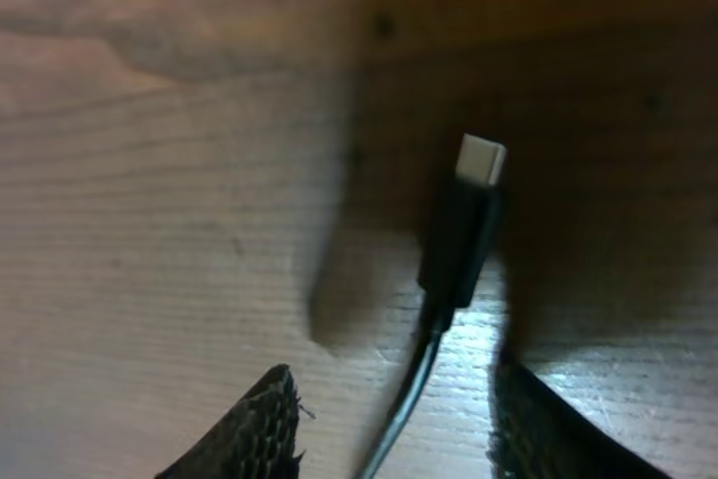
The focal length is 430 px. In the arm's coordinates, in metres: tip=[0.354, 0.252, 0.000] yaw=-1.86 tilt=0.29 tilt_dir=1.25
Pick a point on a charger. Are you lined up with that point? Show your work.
Charger: at (466, 226)
Where the gripper would land: (392, 370)
Gap right in the picture ~ 0.015 m
Gap up in the picture ~ 0.040 m
Picture right, in the arm's axes = (cos(yaw), sin(yaw)) = (cos(-1.86), sin(-1.86)) = (-0.285, -0.958)
Picture up, in the arm's axes = (-sin(yaw), cos(yaw)) = (0.958, -0.285)
Move = gap right * picture right + gap up * picture up = 0.015 * (-0.285, -0.958) + 0.040 * (0.958, -0.285) = (0.034, -0.026) m
Target = tip + move = (0.354, 0.252) + (0.034, -0.026) = (0.388, 0.226) m
Distance to move = sqrt(0.034**2 + (-0.026)**2) = 0.043 m
Lined up (within 0.02 m)? 0.043 >= 0.02, so no
